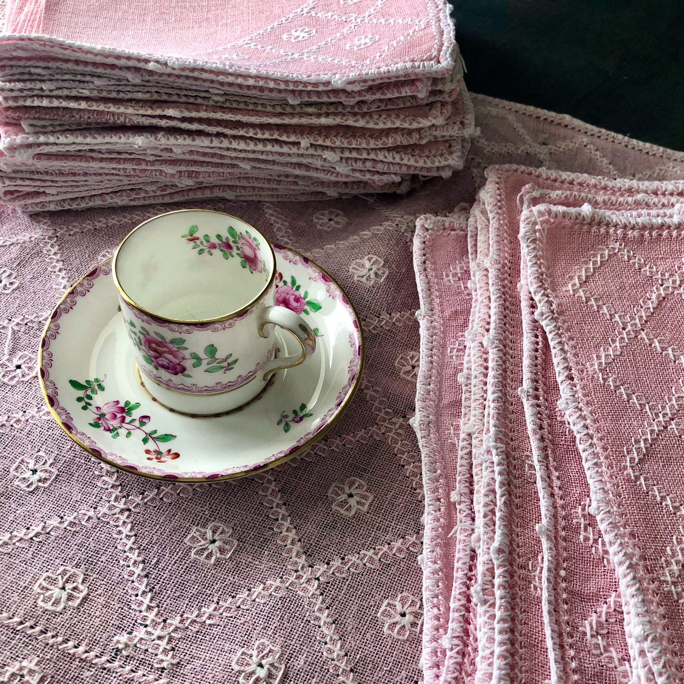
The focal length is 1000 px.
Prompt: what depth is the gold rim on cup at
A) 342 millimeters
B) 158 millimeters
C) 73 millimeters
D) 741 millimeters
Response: A) 342 millimeters

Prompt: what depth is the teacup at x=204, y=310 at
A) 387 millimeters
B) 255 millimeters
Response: A) 387 millimeters

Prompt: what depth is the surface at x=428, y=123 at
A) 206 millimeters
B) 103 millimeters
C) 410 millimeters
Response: C) 410 millimeters

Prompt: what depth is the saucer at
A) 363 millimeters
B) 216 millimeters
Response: A) 363 millimeters

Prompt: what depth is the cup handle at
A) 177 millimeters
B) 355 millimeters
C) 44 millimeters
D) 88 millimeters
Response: B) 355 millimeters

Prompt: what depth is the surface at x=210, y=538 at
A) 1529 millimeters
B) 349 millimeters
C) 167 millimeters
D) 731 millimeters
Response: B) 349 millimeters

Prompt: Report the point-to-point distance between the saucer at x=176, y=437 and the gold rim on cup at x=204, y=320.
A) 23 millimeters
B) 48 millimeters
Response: B) 48 millimeters

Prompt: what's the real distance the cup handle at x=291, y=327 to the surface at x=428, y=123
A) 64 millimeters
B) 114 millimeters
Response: B) 114 millimeters

